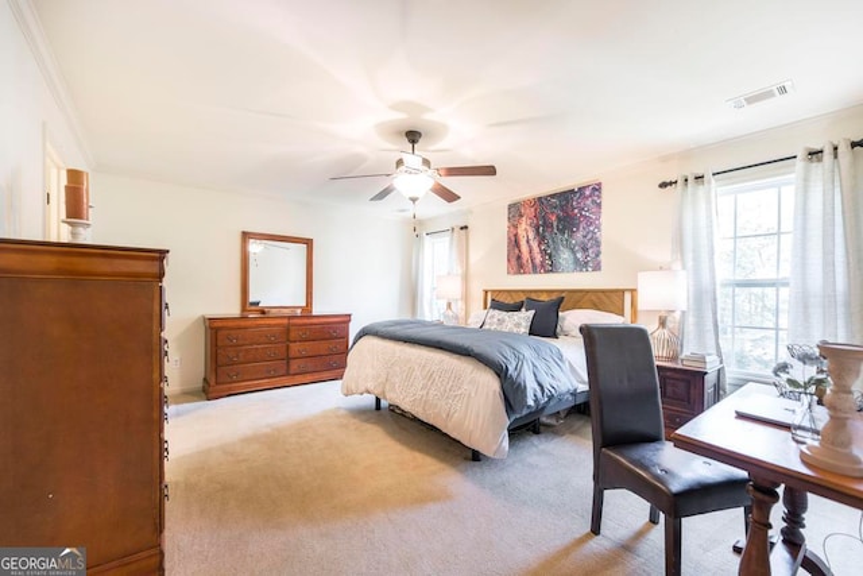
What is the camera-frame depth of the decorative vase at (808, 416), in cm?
122.0
